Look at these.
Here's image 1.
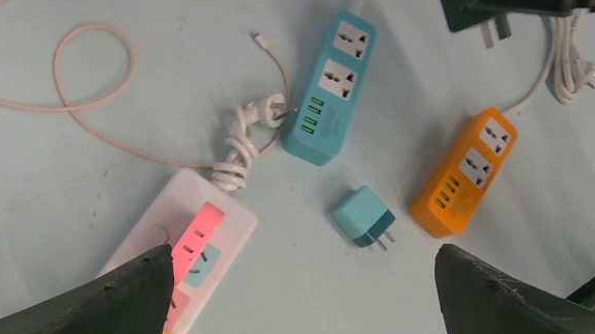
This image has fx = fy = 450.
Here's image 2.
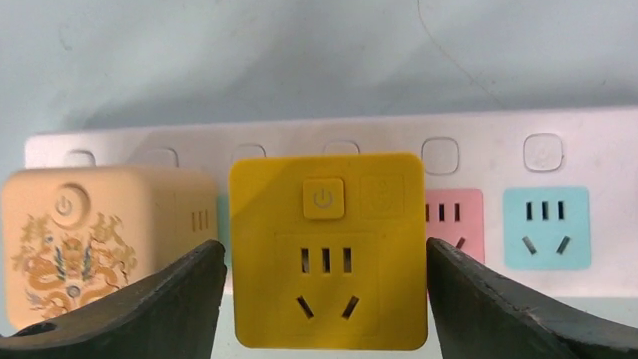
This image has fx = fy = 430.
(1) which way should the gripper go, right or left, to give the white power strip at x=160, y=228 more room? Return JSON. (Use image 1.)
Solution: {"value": "right"}
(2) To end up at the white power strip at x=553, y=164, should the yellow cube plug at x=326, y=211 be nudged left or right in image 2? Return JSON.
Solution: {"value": "right"}
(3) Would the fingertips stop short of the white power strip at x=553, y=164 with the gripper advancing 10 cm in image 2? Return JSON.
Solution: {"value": false}
